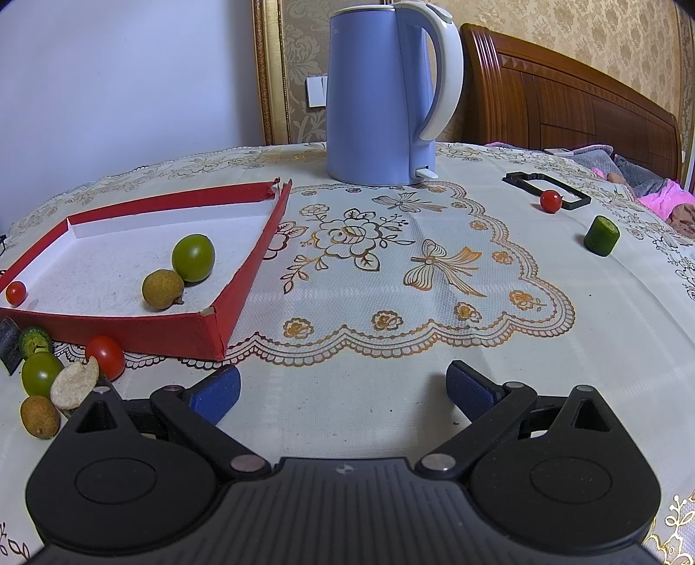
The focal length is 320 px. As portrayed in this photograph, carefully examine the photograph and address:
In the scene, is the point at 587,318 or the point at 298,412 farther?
the point at 587,318

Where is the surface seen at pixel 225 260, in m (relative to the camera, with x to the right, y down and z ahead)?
(-0.096, -0.024, 0.253)

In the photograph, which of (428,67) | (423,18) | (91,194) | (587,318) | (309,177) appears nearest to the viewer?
(587,318)

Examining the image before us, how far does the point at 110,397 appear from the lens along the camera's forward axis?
0.073 m

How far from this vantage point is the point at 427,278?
0.738ft

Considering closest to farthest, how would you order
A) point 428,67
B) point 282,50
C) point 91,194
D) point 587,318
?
point 587,318
point 428,67
point 91,194
point 282,50

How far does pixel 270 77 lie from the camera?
28.27 inches

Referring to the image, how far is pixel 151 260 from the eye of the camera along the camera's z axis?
0.858 feet

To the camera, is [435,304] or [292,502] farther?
[435,304]

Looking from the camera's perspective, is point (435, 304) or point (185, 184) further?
point (185, 184)

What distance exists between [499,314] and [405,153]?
245 mm

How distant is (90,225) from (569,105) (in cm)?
143.5

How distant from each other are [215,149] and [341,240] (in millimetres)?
825

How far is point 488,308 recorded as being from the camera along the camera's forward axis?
0.195 m

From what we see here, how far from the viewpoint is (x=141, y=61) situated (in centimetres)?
65.6

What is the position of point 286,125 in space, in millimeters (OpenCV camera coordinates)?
(-152, -452, 808)

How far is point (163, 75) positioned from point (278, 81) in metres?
0.374

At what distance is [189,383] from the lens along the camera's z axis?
158 millimetres

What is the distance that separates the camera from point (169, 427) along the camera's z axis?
0.073 meters

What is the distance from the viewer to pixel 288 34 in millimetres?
667

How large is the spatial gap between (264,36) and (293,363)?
0.867 meters

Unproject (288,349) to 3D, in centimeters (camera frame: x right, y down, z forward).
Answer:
(-3.0, 3.3, 17.7)

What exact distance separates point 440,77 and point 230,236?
0.869ft
